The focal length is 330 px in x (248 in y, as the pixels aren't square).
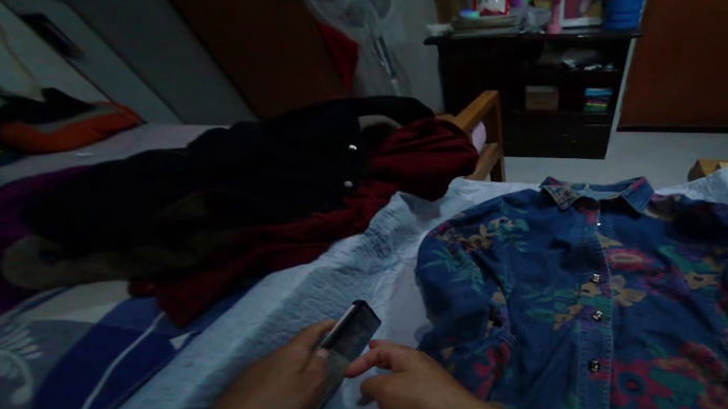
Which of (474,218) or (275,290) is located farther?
(474,218)

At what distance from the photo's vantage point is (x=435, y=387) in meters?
0.224

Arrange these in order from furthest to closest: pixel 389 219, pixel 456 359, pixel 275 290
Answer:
1. pixel 389 219
2. pixel 275 290
3. pixel 456 359

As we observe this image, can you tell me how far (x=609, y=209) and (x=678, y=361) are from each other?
1.227 ft

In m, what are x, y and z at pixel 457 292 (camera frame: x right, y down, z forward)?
(0.088, 0.120, 0.332)

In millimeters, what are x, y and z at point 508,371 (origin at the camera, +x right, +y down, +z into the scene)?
(138, 236, 293)

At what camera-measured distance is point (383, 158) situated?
21.17 inches

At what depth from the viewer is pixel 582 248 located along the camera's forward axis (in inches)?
15.30

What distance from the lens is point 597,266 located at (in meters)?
0.373

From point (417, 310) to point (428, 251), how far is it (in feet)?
0.359

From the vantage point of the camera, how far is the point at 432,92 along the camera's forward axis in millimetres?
2687

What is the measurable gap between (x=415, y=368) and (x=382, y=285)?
9.10 inches

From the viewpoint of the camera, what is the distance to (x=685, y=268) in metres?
0.319

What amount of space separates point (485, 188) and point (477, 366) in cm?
50.8

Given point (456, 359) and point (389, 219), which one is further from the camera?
point (389, 219)

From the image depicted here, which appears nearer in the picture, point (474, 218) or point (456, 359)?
point (456, 359)

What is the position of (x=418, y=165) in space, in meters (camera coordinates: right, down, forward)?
(0.077, -0.078, 0.526)

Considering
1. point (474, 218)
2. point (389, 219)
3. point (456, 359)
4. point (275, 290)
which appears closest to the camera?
point (456, 359)

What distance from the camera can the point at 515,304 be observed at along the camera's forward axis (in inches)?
14.81

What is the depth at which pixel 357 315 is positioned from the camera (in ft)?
1.263

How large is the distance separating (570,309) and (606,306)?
4.8cm

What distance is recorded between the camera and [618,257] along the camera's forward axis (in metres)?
0.376

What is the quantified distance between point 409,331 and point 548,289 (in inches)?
7.95
